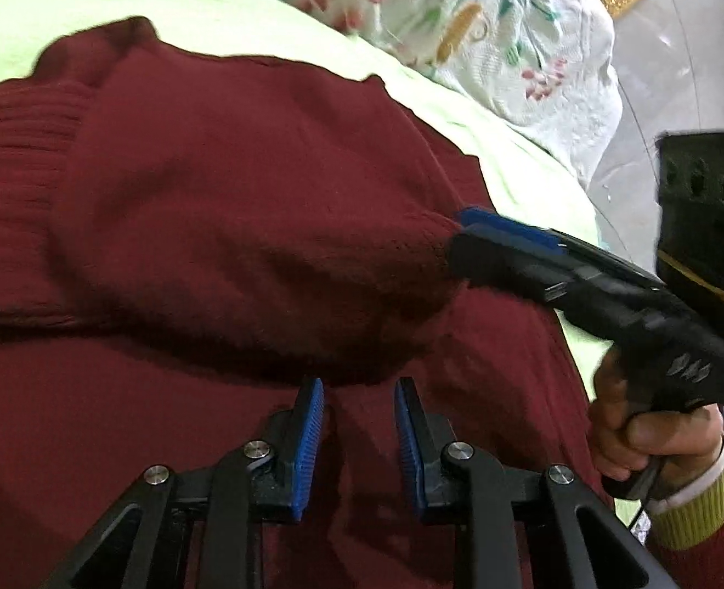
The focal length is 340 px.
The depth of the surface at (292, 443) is 80 mm.
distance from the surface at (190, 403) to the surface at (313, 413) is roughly 47 mm
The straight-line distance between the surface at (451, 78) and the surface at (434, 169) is 324 mm.
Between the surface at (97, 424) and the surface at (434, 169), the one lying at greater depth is the surface at (434, 169).
